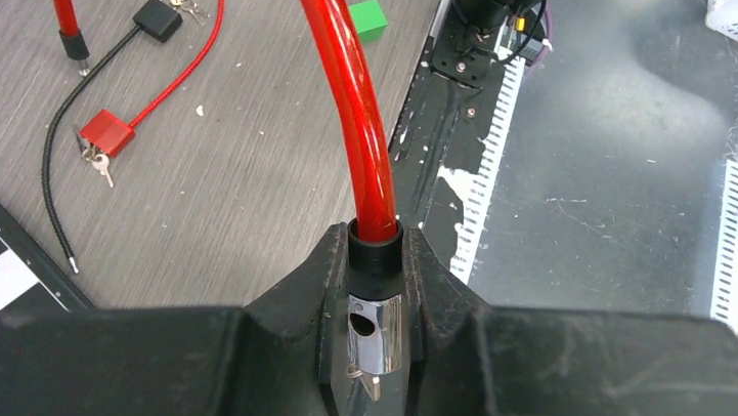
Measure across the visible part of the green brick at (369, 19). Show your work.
Real span ≈ 4.1 cm
Edge pixels: (363, 2), (376, 39)
Apparent span = √((376 - 363)² + (39 - 2)²) = 39 px
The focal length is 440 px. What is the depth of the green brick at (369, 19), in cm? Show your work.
Distance = focal length · real span / apparent span = 440 · 4.1 / 39 = 46.3 cm
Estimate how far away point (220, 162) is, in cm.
43.3
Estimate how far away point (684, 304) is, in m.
0.549
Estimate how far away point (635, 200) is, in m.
0.561
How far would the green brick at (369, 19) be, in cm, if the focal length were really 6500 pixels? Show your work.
Distance = focal length · real span / apparent span = 6500 · 4.1 / 39 = 683.3 cm
